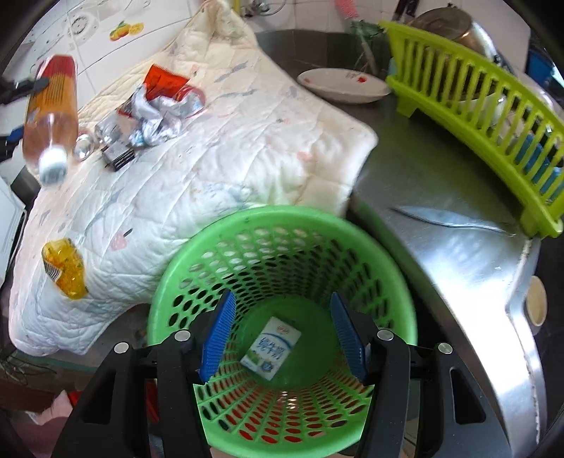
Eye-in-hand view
camera to the spot at pixel (369, 200) distance pls
Roughly is fine. 0.21 m
How far does the spot at pixel (115, 300) lie from the point of view of this shot? Roughly is fine. 0.23 m
Say the depth of the spot at pixel (162, 109). Roughly is fine. 0.25 m
depth of the spot at pixel (410, 225)
Roughly is fine. 0.19 m
